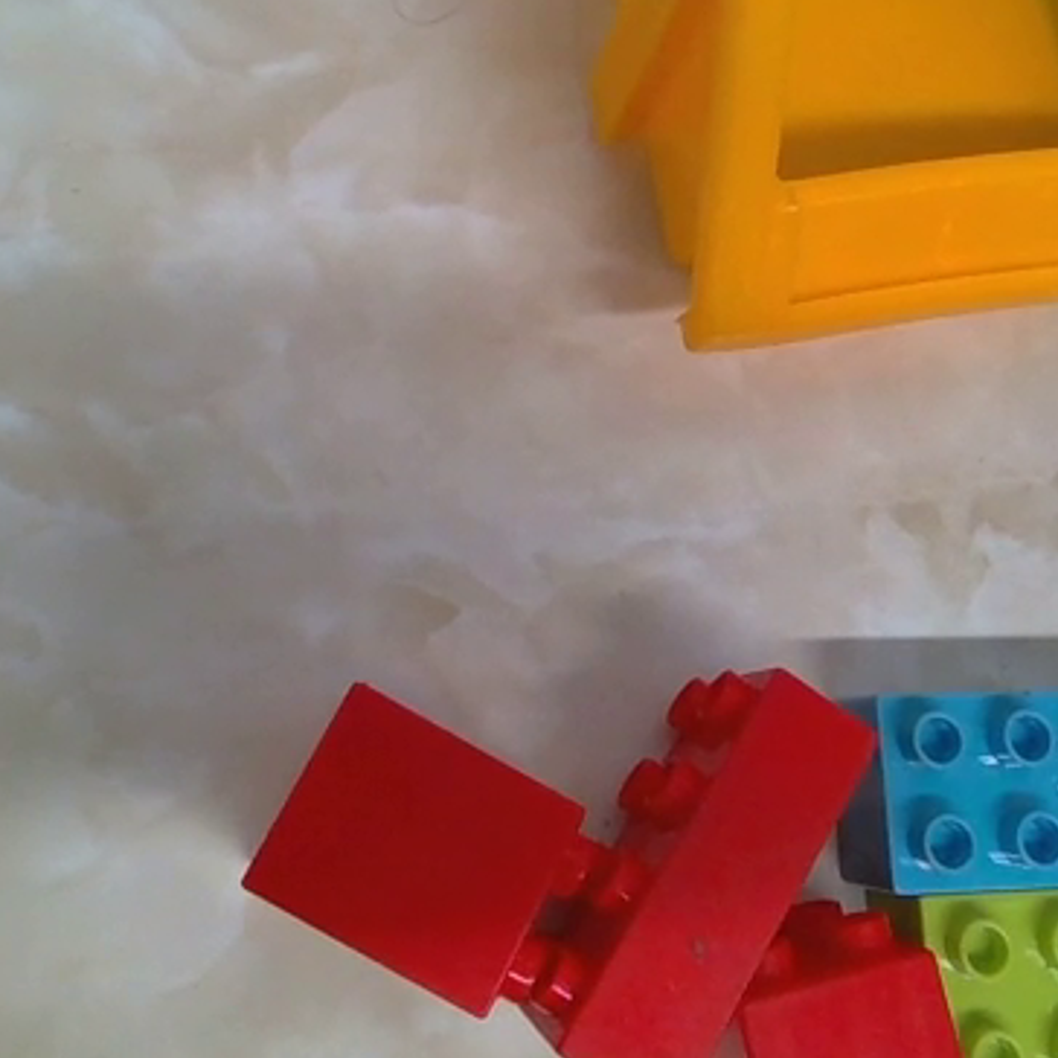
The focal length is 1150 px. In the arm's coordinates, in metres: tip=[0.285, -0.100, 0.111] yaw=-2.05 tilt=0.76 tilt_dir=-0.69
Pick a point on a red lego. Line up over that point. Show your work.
Red lego: at (844, 1036)
Spot straight below the gripper: (414, 842)
Error right in the image ≈ 0.063 m
Error up in the image ≈ -0.027 m
Image right, in the arm's axes = (cos(yaw), sin(yaw)) = (cos(-2.05), sin(-2.05)) = (-0.461, -0.887)
Image up, in the arm's axes = (-sin(yaw), cos(yaw)) = (0.887, -0.461)
Move = error right × image right + error up × image up = 0.063 × (-0.461, -0.887) + (-0.027) × (0.887, -0.461) = (-0.053, -0.043) m
New position = tip + move = (0.285, -0.100) + (-0.053, -0.043) = (0.232, -0.143) m
Length of the move = √((-0.053)² + (-0.043)²) = 0.068 m
Already lined up (within 0.02 m)? 0.068 ≥ 0.02, so no
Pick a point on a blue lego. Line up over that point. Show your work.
Blue lego: at (992, 794)
Spot straight below the gripper: (414, 842)
Error right in the image ≈ 0.097 m
Error up in the image ≈ 0.006 m
Image right, in the arm's axes = (cos(yaw), sin(yaw)) = (cos(-2.05), sin(-2.05)) = (-0.461, -0.887)
Image up, in the arm's axes = (-sin(yaw), cos(yaw)) = (0.887, -0.461)
Move = error right × image right + error up × image up = 0.097 × (-0.461, -0.887) + 0.006 × (0.887, -0.461) = (-0.039, -0.089) m
New position = tip + move = (0.285, -0.100) + (-0.039, -0.089) = (0.246, -0.189) m
Length of the move = √((-0.039)² + (-0.089)²) = 0.097 m
Already lined up (within 0.02 m)? 0.097 ≥ 0.02, so no
